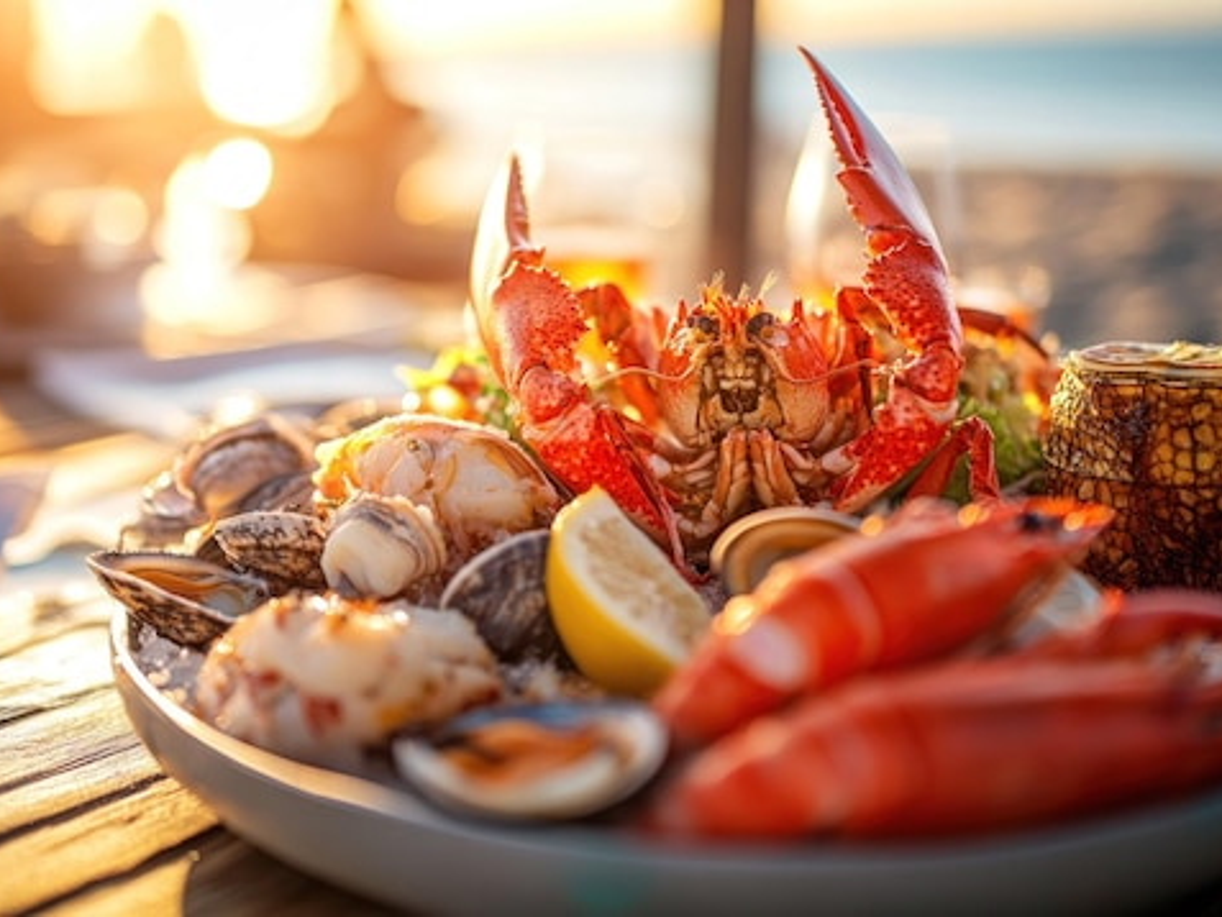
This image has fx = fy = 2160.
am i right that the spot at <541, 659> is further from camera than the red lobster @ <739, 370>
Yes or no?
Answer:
No.
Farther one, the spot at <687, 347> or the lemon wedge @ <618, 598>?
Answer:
The spot at <687, 347>.
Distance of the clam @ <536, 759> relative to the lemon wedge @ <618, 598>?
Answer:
3.9 in.
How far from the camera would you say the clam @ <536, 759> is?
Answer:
23.9 in.
